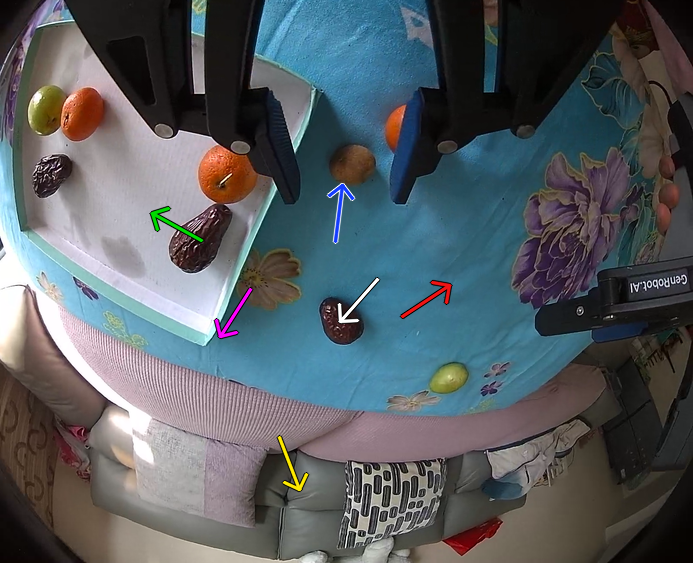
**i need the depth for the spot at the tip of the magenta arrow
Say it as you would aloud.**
Ten inches

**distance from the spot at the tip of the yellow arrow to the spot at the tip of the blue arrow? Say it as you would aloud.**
Thirty-nine inches

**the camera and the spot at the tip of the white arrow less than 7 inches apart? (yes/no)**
No

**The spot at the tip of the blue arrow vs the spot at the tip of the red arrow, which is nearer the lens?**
The spot at the tip of the blue arrow

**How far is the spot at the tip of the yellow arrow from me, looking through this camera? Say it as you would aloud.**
Twenty-seven inches

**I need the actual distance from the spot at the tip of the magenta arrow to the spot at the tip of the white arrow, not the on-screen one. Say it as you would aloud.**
Six inches

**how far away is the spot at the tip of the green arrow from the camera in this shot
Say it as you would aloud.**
Six inches

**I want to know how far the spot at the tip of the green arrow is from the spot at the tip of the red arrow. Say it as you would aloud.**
Ten inches

